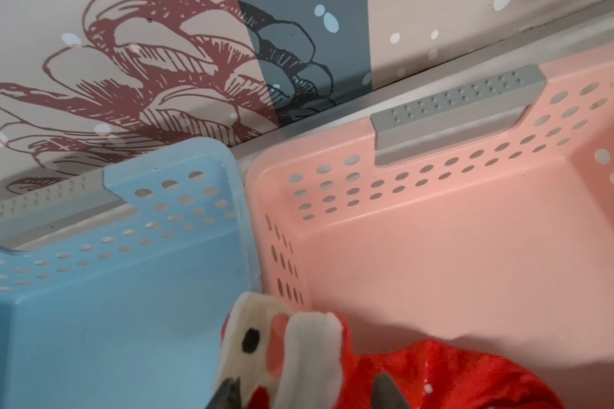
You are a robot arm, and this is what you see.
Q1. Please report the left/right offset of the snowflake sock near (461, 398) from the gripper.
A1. 7.8 centimetres to the right.

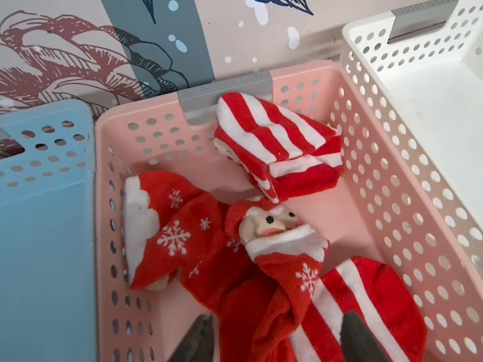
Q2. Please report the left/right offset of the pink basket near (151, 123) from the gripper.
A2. 10.2 centimetres to the left.

